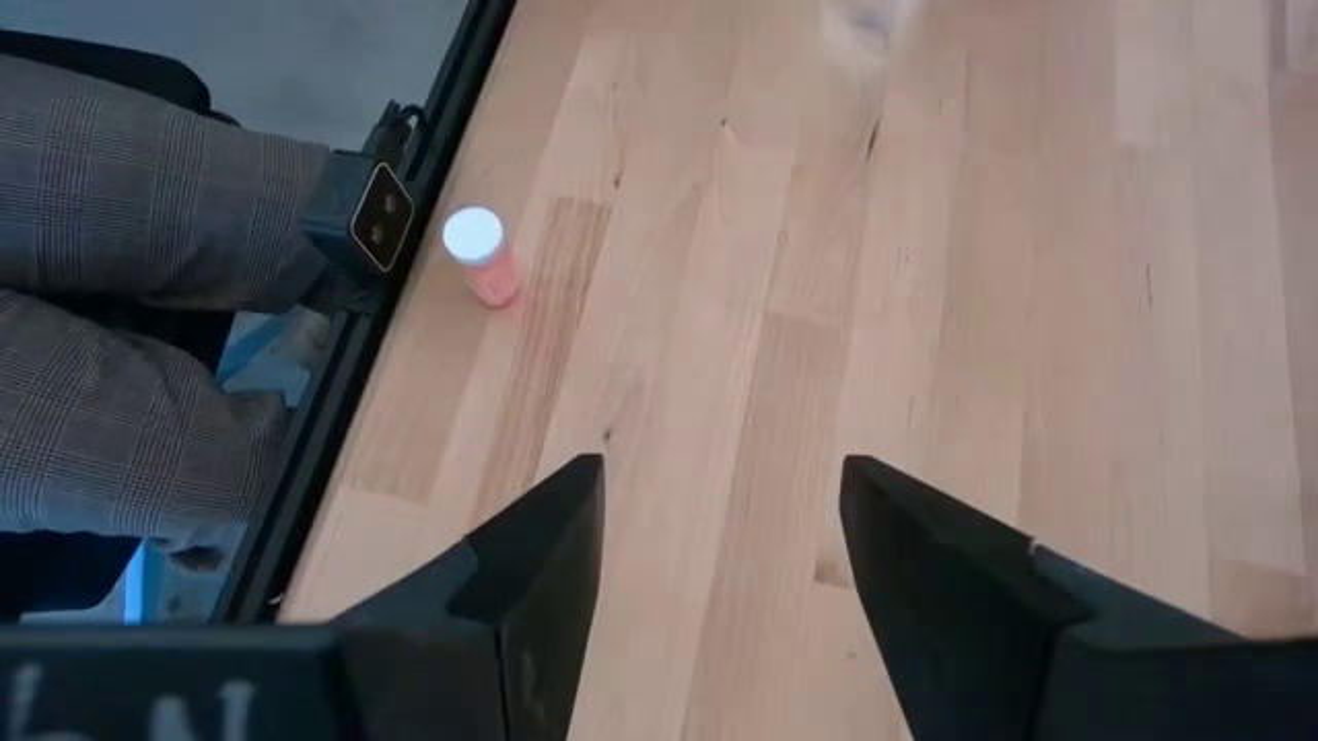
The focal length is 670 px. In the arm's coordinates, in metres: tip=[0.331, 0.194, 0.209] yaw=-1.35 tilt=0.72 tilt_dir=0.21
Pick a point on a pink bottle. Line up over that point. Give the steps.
Pink bottle: pixel (474, 227)
Where the gripper would land: (680, 570)
Offset right in the picture: about -0.094 m
Offset up in the picture: about 0.142 m
Picture right, in the arm's axes = (cos(yaw), sin(yaw)) = (cos(-1.35), sin(-1.35)) = (0.219, -0.976)
Picture up, in the arm's axes = (-sin(yaw), cos(yaw)) = (0.976, 0.219)
Move = offset right * picture right + offset up * picture up = -0.094 * (0.219, -0.976) + 0.142 * (0.976, 0.219) = (0.118, 0.123) m
Target = tip + move = (0.331, 0.194) + (0.118, 0.123) = (0.449, 0.317) m
Distance to move = sqrt(0.118^2 + 0.123^2) = 0.170 m
Lined up before moving (within 0.02 m)? 0.170 >= 0.02, so no
